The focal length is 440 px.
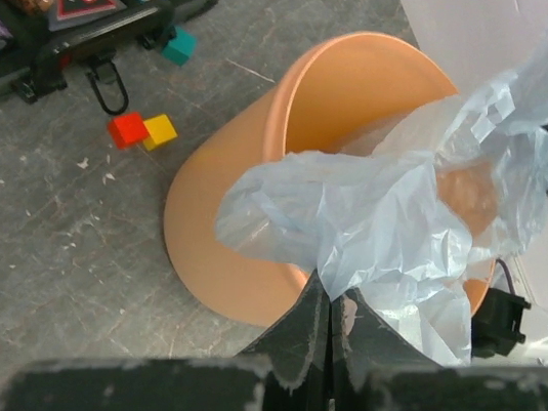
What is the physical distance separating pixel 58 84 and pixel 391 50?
275mm

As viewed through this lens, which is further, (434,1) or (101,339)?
(434,1)

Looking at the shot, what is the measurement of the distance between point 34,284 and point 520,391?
436mm

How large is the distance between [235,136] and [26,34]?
7.69 inches

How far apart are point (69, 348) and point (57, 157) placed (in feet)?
0.558

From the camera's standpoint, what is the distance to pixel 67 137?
1.435ft

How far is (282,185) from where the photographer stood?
153 millimetres

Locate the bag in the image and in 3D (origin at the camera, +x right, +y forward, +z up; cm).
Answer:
[387, 214], at (3.8, 14.5, -0.3)

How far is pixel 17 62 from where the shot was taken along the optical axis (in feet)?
1.234

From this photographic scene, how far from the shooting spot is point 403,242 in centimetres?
14.8

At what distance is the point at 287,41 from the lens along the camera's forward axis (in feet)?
1.975

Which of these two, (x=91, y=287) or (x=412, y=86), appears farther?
(x=91, y=287)

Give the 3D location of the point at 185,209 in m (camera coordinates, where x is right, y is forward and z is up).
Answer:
(-0.074, 0.397, -0.004)

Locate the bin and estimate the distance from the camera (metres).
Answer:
(305, 101), 0.365 metres

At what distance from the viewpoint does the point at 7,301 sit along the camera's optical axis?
0.392m

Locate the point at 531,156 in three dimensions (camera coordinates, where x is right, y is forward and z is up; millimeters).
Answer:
(203, 325, 39)

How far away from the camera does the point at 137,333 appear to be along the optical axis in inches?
17.26

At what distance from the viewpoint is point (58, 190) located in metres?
0.426

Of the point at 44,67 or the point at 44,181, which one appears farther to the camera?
the point at 44,181
